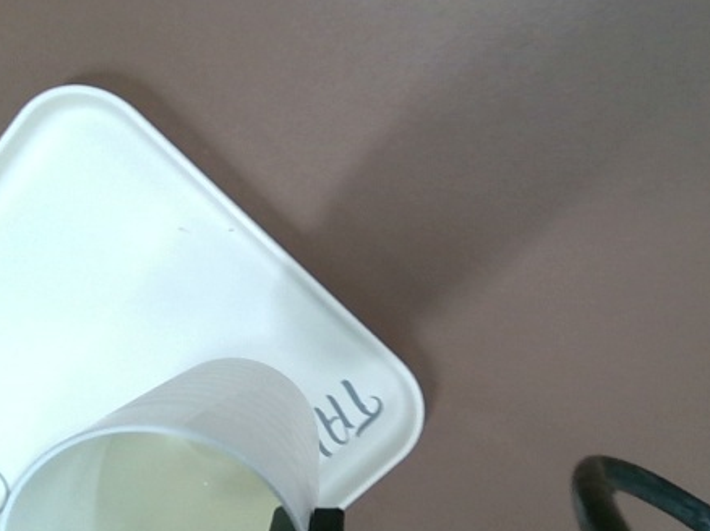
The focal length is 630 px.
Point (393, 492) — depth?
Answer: Around 11.8 inches
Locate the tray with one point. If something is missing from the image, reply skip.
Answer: (72, 259)
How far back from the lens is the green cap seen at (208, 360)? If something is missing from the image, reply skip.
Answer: skip
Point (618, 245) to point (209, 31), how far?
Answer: Around 7.6 inches
